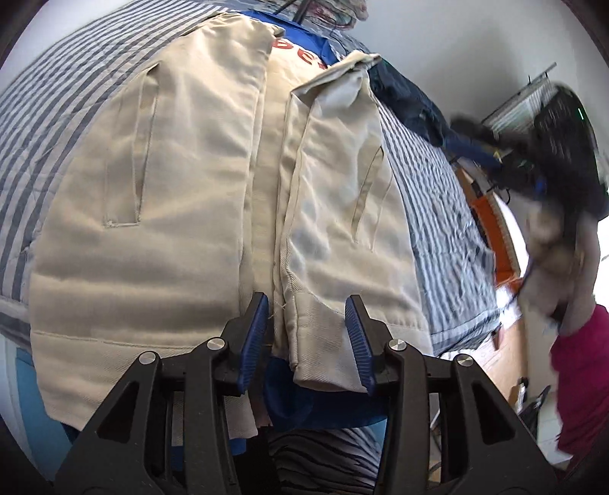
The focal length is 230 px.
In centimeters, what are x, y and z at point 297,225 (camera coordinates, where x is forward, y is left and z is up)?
(14.9, 0.5, 1.0)

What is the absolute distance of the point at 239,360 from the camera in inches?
2.82

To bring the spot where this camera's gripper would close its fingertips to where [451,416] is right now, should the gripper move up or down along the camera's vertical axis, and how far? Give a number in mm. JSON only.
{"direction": "down", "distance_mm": 21}

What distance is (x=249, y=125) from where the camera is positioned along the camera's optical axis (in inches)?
6.74

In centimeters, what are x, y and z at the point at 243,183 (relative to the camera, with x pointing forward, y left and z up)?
(14.2, 3.9, 3.7)

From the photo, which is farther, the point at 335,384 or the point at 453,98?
the point at 453,98

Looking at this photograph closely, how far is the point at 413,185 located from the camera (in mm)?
347

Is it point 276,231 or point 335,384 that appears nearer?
point 335,384

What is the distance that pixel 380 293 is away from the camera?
15.9 centimetres

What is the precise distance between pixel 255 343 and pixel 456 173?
238.1 cm

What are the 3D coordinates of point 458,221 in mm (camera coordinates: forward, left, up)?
(382, -294, 40)

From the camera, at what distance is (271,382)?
108 mm

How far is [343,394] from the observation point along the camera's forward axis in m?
0.115

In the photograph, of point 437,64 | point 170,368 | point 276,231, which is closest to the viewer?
point 170,368

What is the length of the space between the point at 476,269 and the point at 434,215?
0.147m

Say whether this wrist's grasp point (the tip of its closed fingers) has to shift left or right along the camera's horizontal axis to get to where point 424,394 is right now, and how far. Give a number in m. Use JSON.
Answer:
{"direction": "right", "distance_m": 0.035}

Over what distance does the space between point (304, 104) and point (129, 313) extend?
24.3 centimetres

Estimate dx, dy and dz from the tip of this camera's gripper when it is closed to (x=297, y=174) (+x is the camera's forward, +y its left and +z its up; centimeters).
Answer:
(4.0, 0.5, 8.6)

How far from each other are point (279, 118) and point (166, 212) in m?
0.156

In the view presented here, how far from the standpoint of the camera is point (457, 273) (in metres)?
0.311

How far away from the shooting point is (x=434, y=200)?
36.2 centimetres

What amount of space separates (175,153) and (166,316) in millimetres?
97

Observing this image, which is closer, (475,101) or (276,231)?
(276,231)

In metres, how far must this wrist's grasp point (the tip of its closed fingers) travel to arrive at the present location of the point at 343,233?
0.068

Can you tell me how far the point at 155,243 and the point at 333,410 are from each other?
5.27 inches

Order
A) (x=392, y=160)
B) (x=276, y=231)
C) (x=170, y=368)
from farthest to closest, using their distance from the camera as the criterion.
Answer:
(x=392, y=160) > (x=276, y=231) > (x=170, y=368)

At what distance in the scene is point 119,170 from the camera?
0.326ft
